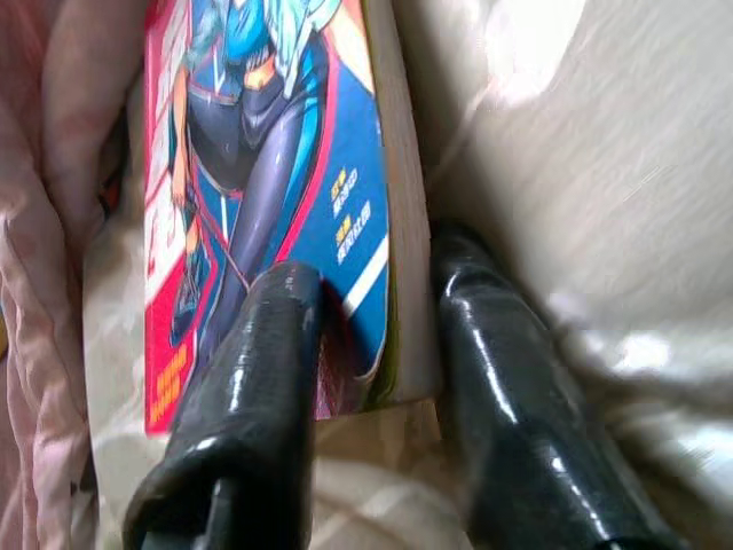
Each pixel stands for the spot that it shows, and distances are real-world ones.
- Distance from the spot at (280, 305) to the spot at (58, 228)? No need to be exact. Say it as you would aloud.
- eleven inches
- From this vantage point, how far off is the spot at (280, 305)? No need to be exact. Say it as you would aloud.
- three inches
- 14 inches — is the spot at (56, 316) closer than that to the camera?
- yes
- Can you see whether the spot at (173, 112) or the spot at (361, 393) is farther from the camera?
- the spot at (173, 112)
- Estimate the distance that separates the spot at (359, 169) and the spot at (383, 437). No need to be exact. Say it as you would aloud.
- two inches
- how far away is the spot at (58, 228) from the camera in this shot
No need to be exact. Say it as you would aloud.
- eleven inches
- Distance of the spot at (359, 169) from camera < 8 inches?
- yes
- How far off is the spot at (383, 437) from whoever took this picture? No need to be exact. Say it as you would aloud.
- four inches
